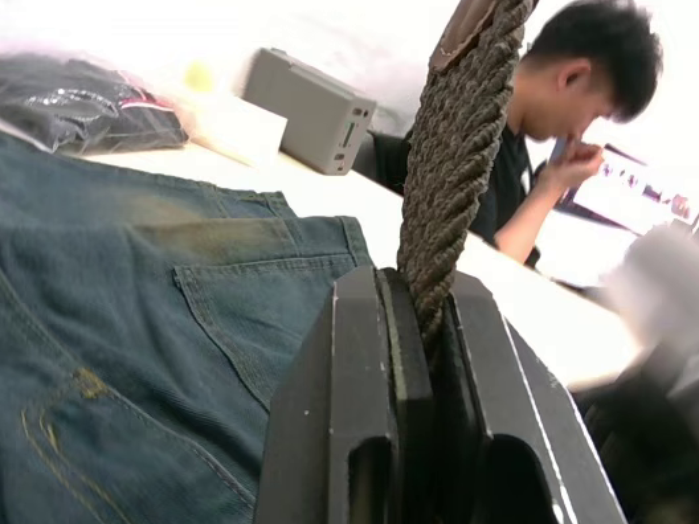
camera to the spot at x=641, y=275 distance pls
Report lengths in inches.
4.9 in

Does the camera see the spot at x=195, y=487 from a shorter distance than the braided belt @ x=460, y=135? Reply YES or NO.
NO

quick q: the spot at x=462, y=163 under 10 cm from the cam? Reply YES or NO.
YES

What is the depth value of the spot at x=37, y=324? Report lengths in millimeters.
238 mm

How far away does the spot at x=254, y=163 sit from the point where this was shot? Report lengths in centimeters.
64.9 cm

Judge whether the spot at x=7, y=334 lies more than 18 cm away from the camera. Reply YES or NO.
YES

